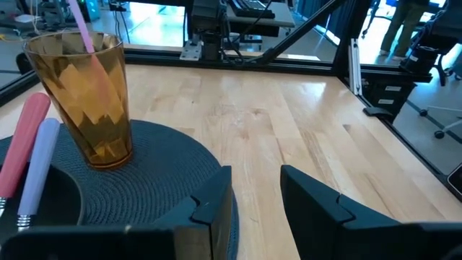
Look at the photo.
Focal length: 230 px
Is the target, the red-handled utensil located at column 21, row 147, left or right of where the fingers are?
left
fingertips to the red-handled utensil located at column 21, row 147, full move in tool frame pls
19.8 centimetres to the left / 2.7 centimetres down / 9.1 centimetres forward
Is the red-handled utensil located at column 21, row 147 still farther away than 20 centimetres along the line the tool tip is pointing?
no
